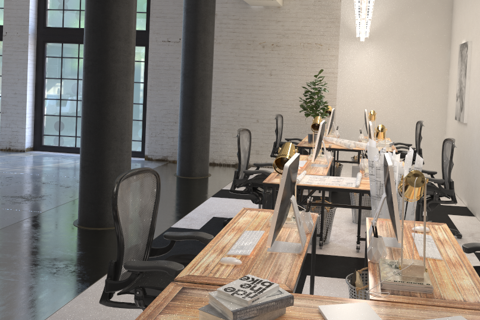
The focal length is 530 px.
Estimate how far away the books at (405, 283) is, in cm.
244.0
